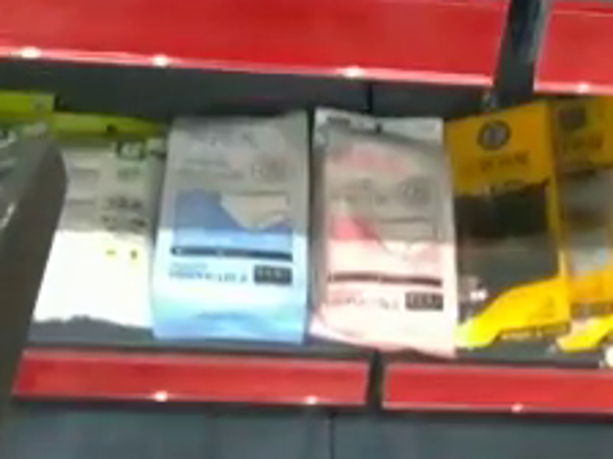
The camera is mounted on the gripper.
* **measured distance the surface at <521, 39> to the surface at <458, 47> (cm):** 2.6
* **depth of the surface at <212, 20> (cm):** 35.2
* **the surface at <458, 47> distance from viewpoint (cm):** 36.1
* **camera-to-surface at <496, 280> distance (cm):** 73.6
